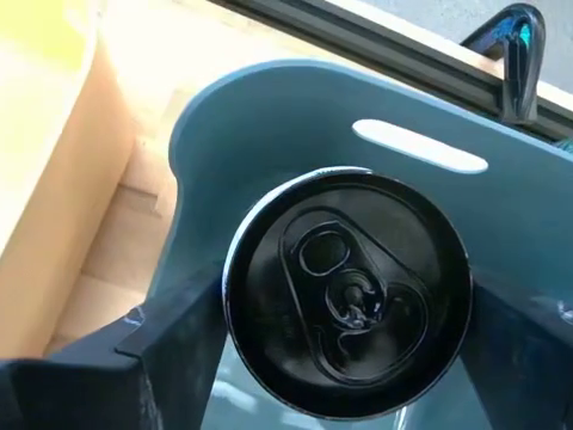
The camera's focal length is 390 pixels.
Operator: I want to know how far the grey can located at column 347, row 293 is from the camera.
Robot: ~0.087 meters.
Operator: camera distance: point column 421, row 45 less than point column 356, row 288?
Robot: No.
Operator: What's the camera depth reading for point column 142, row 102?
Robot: ~0.234 meters.
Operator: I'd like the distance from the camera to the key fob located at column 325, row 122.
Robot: I can't spot any key fob.
